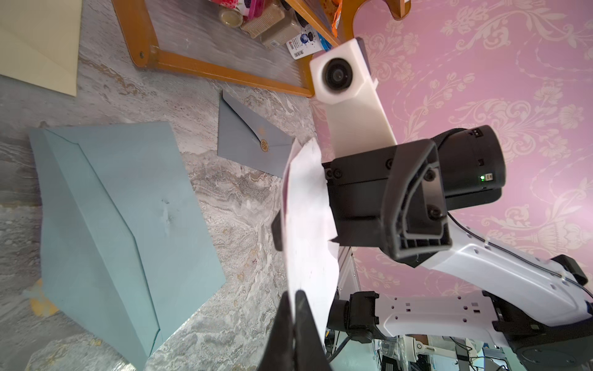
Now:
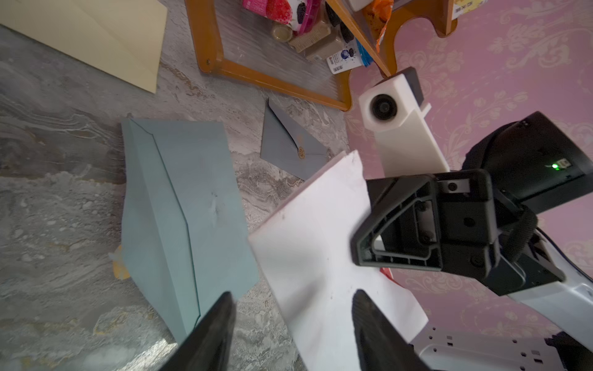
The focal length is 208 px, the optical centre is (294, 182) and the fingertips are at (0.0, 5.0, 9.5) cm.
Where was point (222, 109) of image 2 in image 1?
[167, 107]
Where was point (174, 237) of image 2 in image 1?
[118, 254]
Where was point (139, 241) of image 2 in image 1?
[69, 268]
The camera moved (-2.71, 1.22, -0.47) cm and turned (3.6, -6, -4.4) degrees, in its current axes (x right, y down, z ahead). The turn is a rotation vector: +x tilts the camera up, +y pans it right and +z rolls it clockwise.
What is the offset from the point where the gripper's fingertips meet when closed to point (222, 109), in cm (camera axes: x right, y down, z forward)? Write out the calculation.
Same point in image 1: (167, 107)
Lens distortion: small
Corrected for the turn = (167, 107) rotated by (-3.6, 6, 4.4) degrees = (202, 117)
Disparity in x = 202 - 222 = -20 px
Pixels from centre = 202 - 294 = -92 px
Depth = (focal length × move right - pixels from centre × move ahead) / disparity = (208 × (-2.71) - (-92) × (-0.47)) / (-20) = (-563.68 - 43.24) / (-20) = -606.92 / (-20) = 30.3 cm
Right of the camera ≈ -10.4 cm
Down from the camera ≈ -9.9 cm
Offset = (right, down, depth) - fingertips = (-10.4, -9.9, 30.3) - (0.0, 5.0, 9.5) = (-10.4, -14.9, 20.8) cm
If I closed now, would that point be between the fingertips? no
